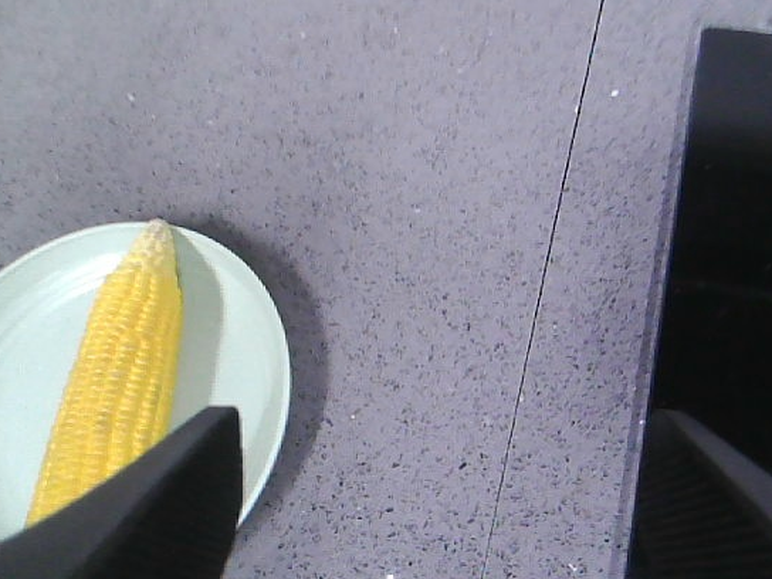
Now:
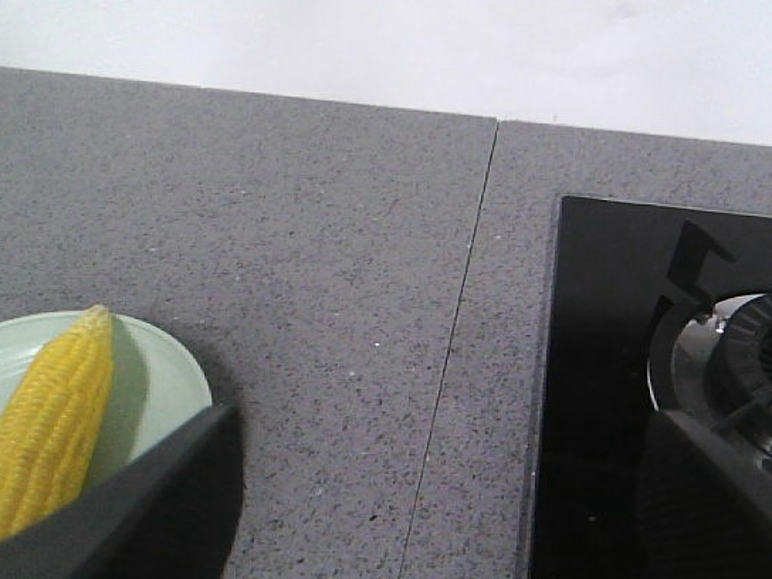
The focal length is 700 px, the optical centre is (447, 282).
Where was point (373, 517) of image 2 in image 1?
[463, 465]
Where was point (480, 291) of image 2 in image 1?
[587, 176]
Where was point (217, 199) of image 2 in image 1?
[275, 47]
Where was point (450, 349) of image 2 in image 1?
[549, 259]
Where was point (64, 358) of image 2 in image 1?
[126, 299]
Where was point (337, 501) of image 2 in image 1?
[424, 444]
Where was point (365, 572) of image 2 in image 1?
[455, 527]
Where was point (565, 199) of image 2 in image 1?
[706, 32]
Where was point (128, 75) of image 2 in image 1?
out of view
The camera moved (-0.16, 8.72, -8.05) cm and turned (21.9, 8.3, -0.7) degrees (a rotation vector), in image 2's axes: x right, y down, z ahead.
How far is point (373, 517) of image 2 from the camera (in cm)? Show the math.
In image 1: (463, 465)
Lens distortion: small
Without the rotation = (463, 465) rotated by (-21.9, -8.3, 0.7) degrees = (348, 804)
Shift in y = 804 - 517 = 287 px
Pixels from centre = 804 - 282 = 522 px
Depth = (focal length * move down - pixels from centre * move ahead) / shift = (700 * 8.72 - 522 * (-8.05)) / 287 = (6104 - (-4202.1)) / 287 = 10306.1 / 287 = 35.9 cm
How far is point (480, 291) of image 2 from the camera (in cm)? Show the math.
In image 1: (587, 176)
Lens distortion: small
Without the rotation = (587, 176) rotated by (-21.9, -8.3, 0.7) degrees = (484, 448)
Shift in y = 448 - 291 = 157 px
Pixels from centre = 448 - 282 = 166 px
Depth = (focal length * move down - pixels from centre * move ahead) / shift = (700 * 8.72 - 166 * (-8.05)) / 157 = (6104 - (-1336.3)) / 157 = 7440.3 / 157 = 47.4 cm
